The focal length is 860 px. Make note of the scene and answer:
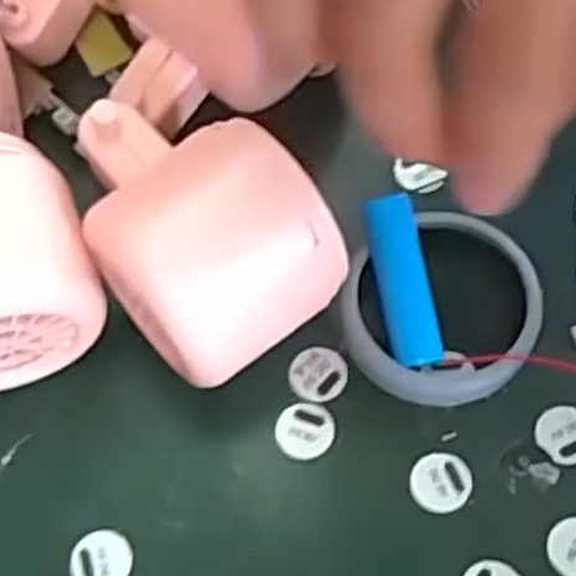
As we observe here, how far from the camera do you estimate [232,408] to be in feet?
0.813

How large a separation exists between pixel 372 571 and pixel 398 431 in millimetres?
41

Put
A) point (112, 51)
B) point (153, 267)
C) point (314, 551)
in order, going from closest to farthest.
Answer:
point (153, 267), point (314, 551), point (112, 51)

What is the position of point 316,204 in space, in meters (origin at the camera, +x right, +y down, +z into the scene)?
(0.007, -0.020, 0.221)

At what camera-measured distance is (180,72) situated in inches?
10.46

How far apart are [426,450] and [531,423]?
3.1 centimetres

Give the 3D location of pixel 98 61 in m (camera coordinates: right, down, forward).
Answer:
(-0.064, -0.075, 0.298)

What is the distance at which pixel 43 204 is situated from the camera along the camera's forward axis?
22.5 cm

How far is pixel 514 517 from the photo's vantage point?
0.236m

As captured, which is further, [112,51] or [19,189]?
[112,51]

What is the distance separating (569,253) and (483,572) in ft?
0.335

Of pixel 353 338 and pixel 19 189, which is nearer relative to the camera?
pixel 19 189

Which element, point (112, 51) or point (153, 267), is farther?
point (112, 51)

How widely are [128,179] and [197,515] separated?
9.5 centimetres

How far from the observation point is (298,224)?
21.9 cm

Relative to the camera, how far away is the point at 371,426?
248mm

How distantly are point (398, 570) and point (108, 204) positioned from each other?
127 millimetres

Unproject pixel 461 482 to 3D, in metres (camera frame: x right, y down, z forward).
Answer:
(0.049, 0.055, 0.240)

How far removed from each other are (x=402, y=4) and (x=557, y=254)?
0.455 ft

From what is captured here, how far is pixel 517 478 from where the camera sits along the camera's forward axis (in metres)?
0.241

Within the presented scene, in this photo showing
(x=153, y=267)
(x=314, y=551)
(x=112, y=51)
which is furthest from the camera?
(x=112, y=51)

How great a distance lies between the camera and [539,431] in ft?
0.811

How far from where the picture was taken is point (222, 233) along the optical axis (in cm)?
21.5
